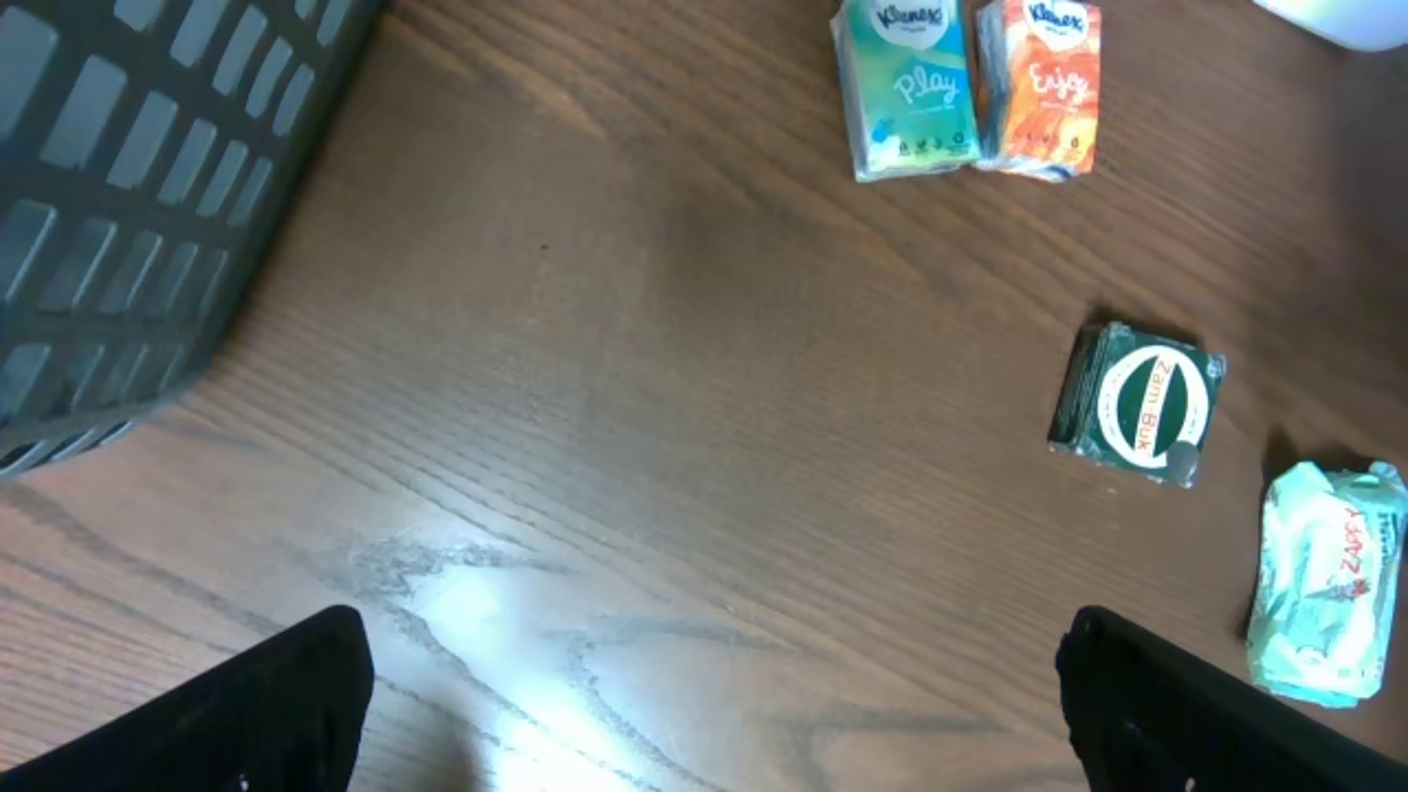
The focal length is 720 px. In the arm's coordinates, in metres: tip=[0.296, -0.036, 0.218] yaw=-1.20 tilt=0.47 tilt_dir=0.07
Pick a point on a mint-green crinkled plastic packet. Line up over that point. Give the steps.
Mint-green crinkled plastic packet: at (1332, 515)
Where the gripper would land: (632, 466)
Offset right in the image ≈ 0.334 m
Offset up in the image ≈ -0.023 m
Image right, in the arm's axes = (cos(yaw), sin(yaw)) = (cos(-1.20), sin(-1.20)) = (0.362, -0.932)
Image up, in the arm's axes = (-sin(yaw), cos(yaw)) = (0.932, 0.362)
Move = offset right × image right + offset up × image up = 0.334 × (0.362, -0.932) + (-0.023) × (0.932, 0.362) = (0.099, -0.320) m
Target = tip + move = (0.296, -0.036) + (0.099, -0.320) = (0.395, -0.356) m
Length of the move = √(0.099² + (-0.320)²) = 0.335 m
Lined up to begin with (within 0.02 m)? 0.335 ≥ 0.02, so no
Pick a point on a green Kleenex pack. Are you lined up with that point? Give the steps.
Green Kleenex pack: at (903, 42)
Where the gripper would land: (632, 466)
Offset right in the image ≈ 0.110 m
Offset up in the image ≈ 0.181 m
Image right, in the arm's axes = (cos(yaw), sin(yaw)) = (cos(-1.20), sin(-1.20)) = (0.362, -0.932)
Image up, in the arm's axes = (-sin(yaw), cos(yaw)) = (0.932, 0.362)
Move = offset right × image right + offset up × image up = 0.110 × (0.362, -0.932) + 0.181 × (0.932, 0.362) = (0.209, -0.037) m
Target = tip + move = (0.296, -0.036) + (0.209, -0.037) = (0.505, -0.073) m
Length of the move = √(0.209² + (-0.037)²) = 0.212 m
Lined up (within 0.02 m)? 0.212 ≥ 0.02, so no
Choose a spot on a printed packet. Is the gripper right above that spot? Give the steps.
Printed packet: at (1039, 34)
Where the gripper would land: (632, 466)
Offset right in the image ≈ 0.168 m
Offset up in the image ≈ 0.188 m
Image right, in the arm's axes = (cos(yaw), sin(yaw)) = (cos(-1.20), sin(-1.20)) = (0.362, -0.932)
Image up, in the arm's axes = (-sin(yaw), cos(yaw)) = (0.932, 0.362)
Move = offset right × image right + offset up × image up = 0.168 × (0.362, -0.932) + 0.188 × (0.932, 0.362) = (0.236, -0.089) m
Target = tip + move = (0.296, -0.036) + (0.236, -0.089) = (0.532, -0.125) m
Length of the move = √(0.236² + (-0.089)²) = 0.252 m
Lined up (within 0.02 m)? 0.252 ≥ 0.02, so no
